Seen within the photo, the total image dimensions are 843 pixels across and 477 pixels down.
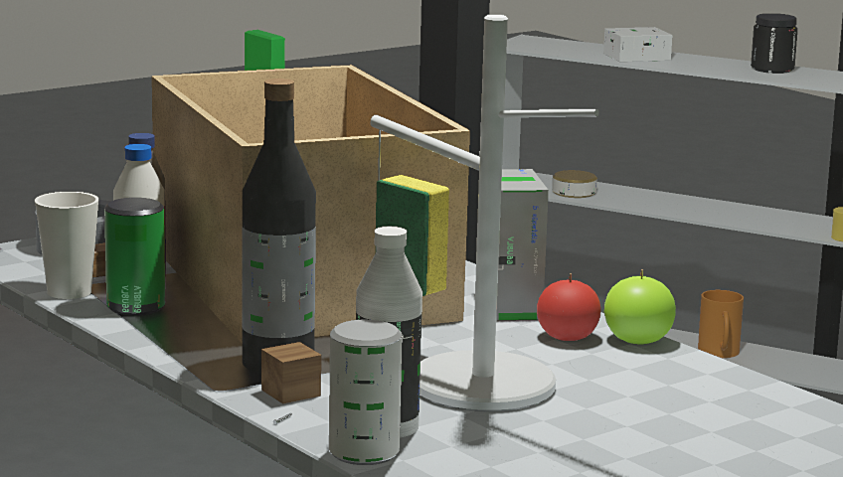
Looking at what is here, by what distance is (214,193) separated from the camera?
213.5 centimetres

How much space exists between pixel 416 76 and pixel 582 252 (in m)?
2.391

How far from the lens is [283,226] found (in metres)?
1.949

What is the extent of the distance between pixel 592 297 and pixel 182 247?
50.9 centimetres

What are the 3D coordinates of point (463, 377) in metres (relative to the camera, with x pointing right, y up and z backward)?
(0.043, -0.141, -1.964)

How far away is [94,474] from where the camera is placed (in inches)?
146.05

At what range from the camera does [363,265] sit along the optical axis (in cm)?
210.9

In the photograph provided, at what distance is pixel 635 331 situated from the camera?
6.842ft

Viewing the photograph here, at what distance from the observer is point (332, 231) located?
82.03 inches

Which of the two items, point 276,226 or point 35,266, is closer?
point 276,226

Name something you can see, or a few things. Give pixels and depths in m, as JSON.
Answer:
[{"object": "bottle", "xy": [277, 237], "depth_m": 1.952}, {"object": "can", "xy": [365, 392], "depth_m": 1.749}]

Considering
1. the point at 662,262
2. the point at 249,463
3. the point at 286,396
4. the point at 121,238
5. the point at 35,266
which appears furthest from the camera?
the point at 662,262

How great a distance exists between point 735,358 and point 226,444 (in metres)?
1.032

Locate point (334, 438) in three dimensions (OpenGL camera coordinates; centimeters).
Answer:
(-8.0, -18.5, -177.7)

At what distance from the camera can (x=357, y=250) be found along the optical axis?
6.894ft

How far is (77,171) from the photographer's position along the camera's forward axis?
5.933 meters

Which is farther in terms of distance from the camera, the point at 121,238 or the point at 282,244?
the point at 121,238

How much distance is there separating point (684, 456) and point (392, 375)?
0.291 meters
